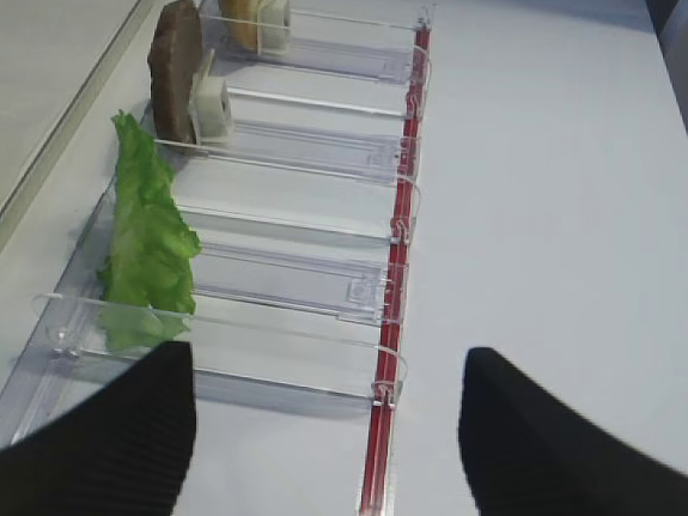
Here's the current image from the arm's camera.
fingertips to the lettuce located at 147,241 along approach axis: 5.7 in
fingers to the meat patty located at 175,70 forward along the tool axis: 9.3 in
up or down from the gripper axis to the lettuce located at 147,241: down
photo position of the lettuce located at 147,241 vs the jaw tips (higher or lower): higher
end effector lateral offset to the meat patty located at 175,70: 3.4 in to the left
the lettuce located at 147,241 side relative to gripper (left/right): left
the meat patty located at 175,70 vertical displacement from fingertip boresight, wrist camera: 1.7 in up
